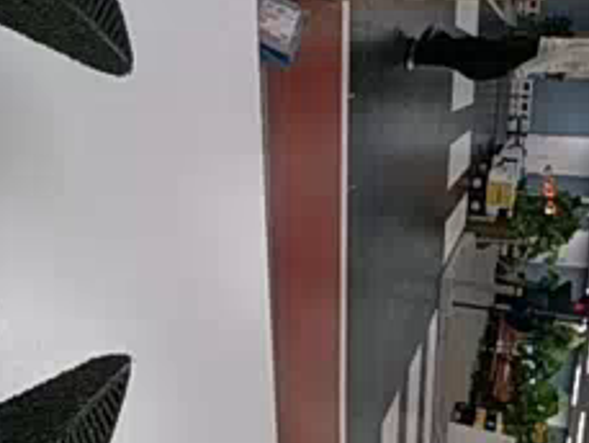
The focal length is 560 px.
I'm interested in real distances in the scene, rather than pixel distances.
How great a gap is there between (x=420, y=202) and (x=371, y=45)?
78.59 inches

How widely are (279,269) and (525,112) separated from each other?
10097mm

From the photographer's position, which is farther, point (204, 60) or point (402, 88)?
point (402, 88)

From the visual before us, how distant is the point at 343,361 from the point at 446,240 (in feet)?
11.637

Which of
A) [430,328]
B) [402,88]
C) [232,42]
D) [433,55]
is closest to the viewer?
[232,42]

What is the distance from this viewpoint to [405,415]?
5099mm

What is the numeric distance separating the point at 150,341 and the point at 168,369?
30 millimetres

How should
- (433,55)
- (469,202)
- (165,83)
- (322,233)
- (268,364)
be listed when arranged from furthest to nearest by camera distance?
(469,202) → (433,55) → (322,233) → (268,364) → (165,83)

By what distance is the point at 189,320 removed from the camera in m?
0.383

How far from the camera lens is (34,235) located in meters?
0.264

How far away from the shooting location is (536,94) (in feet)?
36.462

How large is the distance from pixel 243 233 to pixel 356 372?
3300 mm

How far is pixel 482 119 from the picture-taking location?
8.297 metres

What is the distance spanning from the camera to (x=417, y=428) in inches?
226.61

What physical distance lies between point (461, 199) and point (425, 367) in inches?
98.29

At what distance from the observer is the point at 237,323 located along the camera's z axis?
0.444 meters

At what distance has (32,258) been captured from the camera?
26.4 centimetres

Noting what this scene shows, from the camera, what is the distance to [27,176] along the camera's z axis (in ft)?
0.843

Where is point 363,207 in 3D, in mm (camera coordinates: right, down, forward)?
(433, -87, 3397)

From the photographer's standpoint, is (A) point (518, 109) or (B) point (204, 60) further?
(A) point (518, 109)

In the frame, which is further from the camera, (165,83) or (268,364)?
(268,364)

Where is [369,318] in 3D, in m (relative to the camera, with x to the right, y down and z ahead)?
(0.511, 0.651, 3.741)

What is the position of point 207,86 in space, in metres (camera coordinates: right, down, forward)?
(-0.057, -0.089, 0.374)
